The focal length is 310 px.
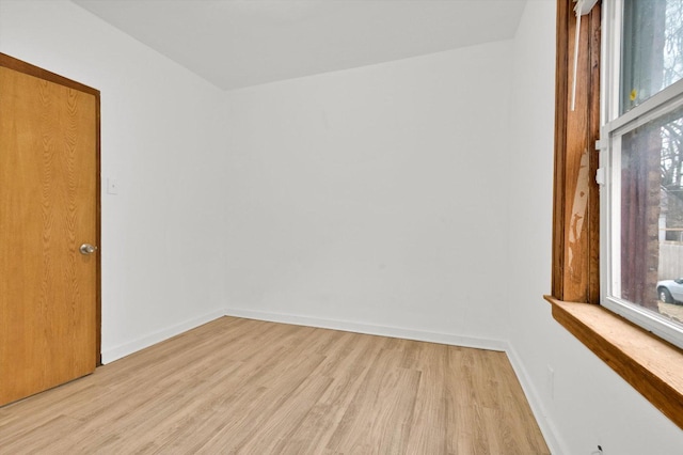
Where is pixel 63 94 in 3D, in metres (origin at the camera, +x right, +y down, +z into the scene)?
(-1.92, -0.92, 2.17)

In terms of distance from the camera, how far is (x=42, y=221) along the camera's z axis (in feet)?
6.74

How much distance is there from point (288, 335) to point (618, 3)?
10.3ft

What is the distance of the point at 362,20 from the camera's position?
2477mm

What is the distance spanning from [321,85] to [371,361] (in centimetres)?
275

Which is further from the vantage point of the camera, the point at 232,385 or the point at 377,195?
the point at 377,195

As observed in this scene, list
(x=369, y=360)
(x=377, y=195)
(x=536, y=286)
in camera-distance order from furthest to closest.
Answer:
(x=377, y=195)
(x=369, y=360)
(x=536, y=286)

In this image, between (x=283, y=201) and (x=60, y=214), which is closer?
(x=60, y=214)

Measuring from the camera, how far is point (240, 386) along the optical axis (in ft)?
6.99

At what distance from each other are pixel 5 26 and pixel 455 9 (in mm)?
2932

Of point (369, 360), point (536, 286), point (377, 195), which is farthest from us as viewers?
point (377, 195)

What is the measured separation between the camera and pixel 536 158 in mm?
1972

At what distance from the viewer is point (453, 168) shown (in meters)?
2.90

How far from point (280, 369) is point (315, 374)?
285 millimetres

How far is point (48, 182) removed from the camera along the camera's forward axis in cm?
209

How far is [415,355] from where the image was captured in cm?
266

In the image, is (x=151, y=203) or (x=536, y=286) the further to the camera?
(x=151, y=203)

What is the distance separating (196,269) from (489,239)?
2.98 meters

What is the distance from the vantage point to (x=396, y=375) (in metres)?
2.30

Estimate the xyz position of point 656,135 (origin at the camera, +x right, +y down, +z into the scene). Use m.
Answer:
(1.01, -0.30, 1.00)

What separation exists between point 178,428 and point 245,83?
3.34 meters

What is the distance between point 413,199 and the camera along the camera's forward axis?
119 inches

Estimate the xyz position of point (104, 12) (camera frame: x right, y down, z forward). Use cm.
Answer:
(-179, -162, 236)
